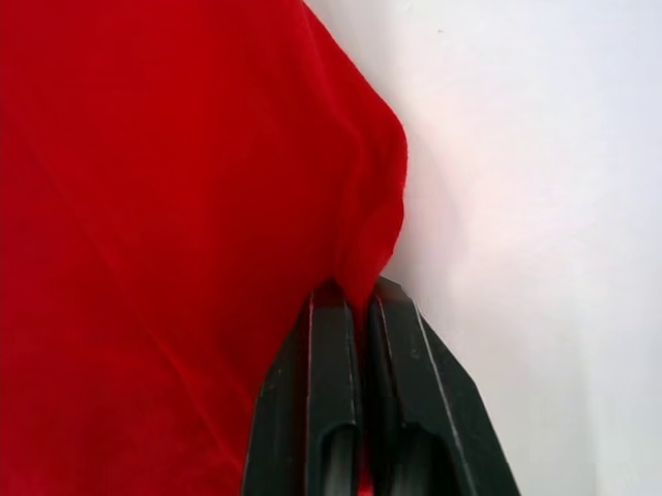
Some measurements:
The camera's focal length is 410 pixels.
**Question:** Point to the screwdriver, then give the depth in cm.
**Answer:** Not visible

**Question:** At what distance from the camera does the red fabric at 156,207 appear?
**Answer:** 10.0 centimetres

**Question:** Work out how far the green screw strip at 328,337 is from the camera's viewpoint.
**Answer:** No green screw strip in this image

**Question:** If I drew a straight line from the spot at 402,291 to the spot at 518,302, how long would it be?
**Answer:** 3.8 centimetres

**Question:** distance camera the spot at 607,380
**Answer:** 9.5 centimetres

